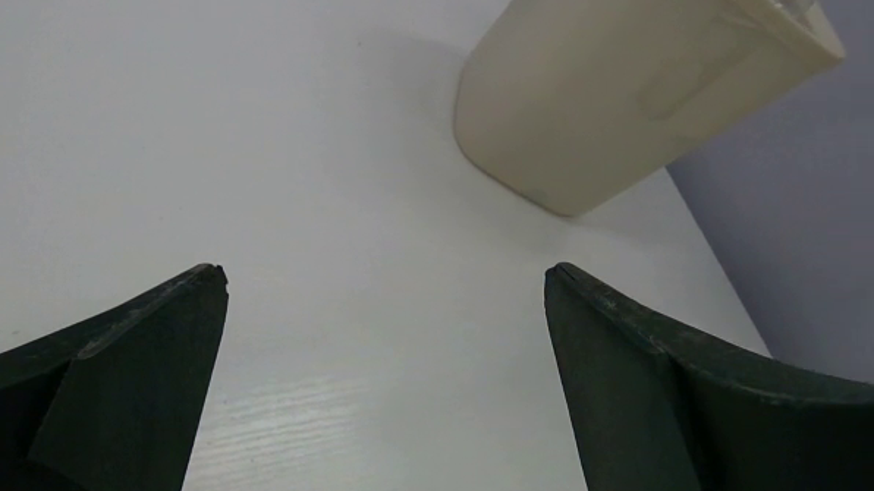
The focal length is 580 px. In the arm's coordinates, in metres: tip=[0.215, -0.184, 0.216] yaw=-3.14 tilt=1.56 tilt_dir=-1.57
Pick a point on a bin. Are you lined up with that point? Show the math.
Bin: pixel (637, 44)
Where the gripper would land if lowered vertically: (190, 463)
Gap right in the picture ≈ 0.219 m
Gap up in the picture ≈ 0.286 m
Picture right, in the arm's axes = (cos(yaw), sin(yaw)) = (cos(-3.14), sin(-3.14)) = (-1.000, -0.002)
Picture up, in the arm's axes = (-sin(yaw), cos(yaw)) = (0.002, -1.000)
Move = gap right × picture right + gap up × picture up = 0.219 × (-1.000, -0.002) + 0.286 × (0.002, -1.000) = (-0.218, -0.286) m
Target = tip + move = (0.215, -0.184) + (-0.218, -0.286) = (-0.003, -0.470) m
Distance to move = √((-0.218)² + (-0.286)²) = 0.360 m
Lined up (within 0.02 m)? 0.360 ≥ 0.02, so no
